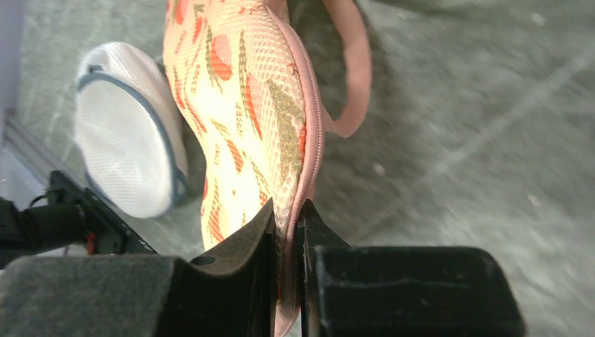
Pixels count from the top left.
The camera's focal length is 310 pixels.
Does the gap between the lens and the spot at pixel <184, 213> exceed 100 mm? True or false?
=> True.
Does the gap between the lens and the spot at pixel <137, 83> exceed 700 mm? True or false?
=> False.
Camera distance of the spot at pixel <74, 197>? Tell me briefly.
=> That's 442 mm.
For this image, determine the depth of the spot at pixel <289, 215>. Tell me briefly.
=> Estimated at 112 mm.
What's the camera's distance to the spot at pixel <351, 116>? Tell me briefly.
=> The spot at pixel <351, 116> sits about 238 mm away.
How far off is the spot at pixel <559, 93> from whoever took this picture? Tell me briefly.
=> The camera is 176 mm from the spot at pixel <559, 93>.
